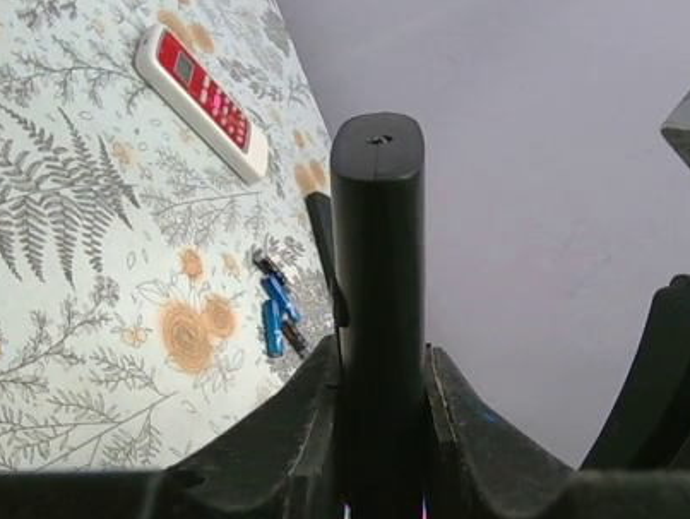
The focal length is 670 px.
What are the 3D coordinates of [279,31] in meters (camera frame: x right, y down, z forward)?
(-0.070, -0.250, 0.751)

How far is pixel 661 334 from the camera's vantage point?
0.572 ft

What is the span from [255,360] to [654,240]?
0.459m

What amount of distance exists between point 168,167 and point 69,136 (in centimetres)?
8.3

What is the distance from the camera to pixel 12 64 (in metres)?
0.372

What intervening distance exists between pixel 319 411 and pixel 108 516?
0.225 ft

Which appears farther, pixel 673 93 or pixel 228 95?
pixel 673 93

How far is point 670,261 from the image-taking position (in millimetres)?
686

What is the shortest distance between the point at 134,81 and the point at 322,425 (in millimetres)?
423

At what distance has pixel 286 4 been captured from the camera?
0.827m

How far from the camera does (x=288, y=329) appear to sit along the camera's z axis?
511mm

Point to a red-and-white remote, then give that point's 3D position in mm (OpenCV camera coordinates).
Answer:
[202,98], at (-103, -118, 504)

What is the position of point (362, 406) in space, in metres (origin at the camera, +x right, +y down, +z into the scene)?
(0.003, 0.023, 0.103)

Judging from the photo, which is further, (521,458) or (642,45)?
(642,45)

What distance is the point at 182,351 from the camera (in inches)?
15.86

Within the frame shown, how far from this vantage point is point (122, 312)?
14.67 inches

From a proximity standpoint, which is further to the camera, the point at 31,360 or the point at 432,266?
the point at 432,266

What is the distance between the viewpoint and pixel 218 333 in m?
0.442
